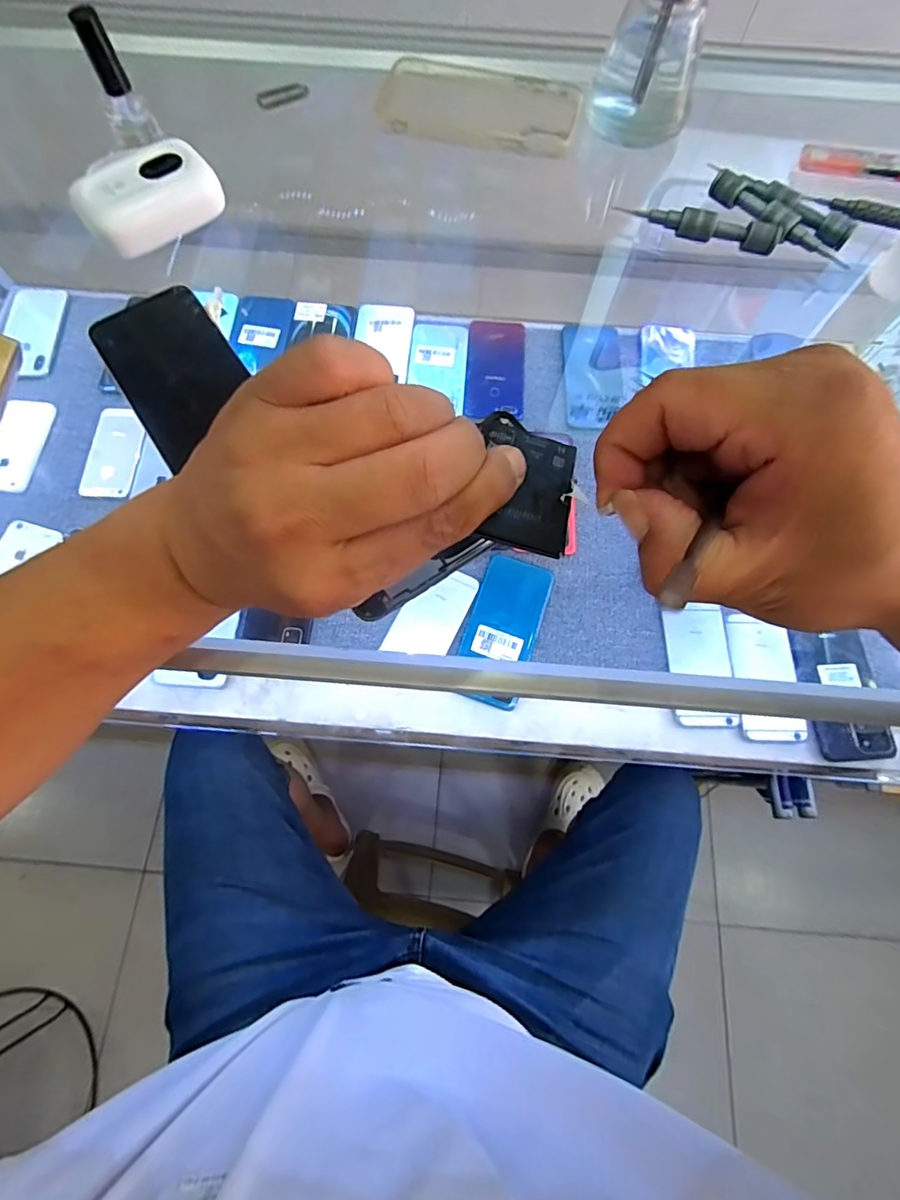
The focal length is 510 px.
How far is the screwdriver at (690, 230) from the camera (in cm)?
34.7
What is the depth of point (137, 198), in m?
0.321
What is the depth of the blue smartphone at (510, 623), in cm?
54.4
